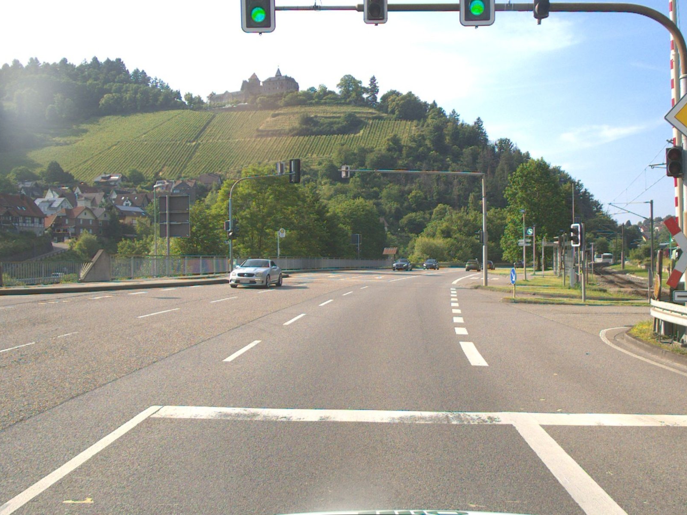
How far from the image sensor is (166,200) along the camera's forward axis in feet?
136

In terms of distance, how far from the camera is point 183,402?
718 centimetres

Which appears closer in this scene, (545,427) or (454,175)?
(545,427)

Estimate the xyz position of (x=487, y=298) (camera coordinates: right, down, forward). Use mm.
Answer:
(5876, 1612, 28168)

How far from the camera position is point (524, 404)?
7295 mm

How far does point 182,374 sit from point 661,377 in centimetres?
659

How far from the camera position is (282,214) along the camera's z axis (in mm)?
69423

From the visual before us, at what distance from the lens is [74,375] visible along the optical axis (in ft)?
29.0

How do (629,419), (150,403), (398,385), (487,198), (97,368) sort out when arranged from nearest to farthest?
(629,419) < (150,403) < (398,385) < (97,368) < (487,198)

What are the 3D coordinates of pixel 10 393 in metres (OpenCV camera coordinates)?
(-3.53, 1.38, 7.55)

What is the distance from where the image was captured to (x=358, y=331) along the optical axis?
48.0ft

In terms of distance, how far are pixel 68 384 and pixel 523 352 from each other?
23.7ft

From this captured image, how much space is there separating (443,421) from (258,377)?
3152 millimetres

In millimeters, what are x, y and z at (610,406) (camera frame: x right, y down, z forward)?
(2855, 1517, 7286)

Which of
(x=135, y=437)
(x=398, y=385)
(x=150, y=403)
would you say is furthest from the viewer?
(x=398, y=385)

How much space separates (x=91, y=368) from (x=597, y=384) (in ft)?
21.6

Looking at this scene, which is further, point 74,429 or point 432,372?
point 432,372

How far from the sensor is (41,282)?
96.1ft

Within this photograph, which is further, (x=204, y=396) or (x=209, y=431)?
(x=204, y=396)

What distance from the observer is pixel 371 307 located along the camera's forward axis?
21422 mm

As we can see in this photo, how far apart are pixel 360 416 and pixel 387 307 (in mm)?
15212

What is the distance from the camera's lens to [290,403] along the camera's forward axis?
735 cm

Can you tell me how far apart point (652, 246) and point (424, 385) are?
219ft
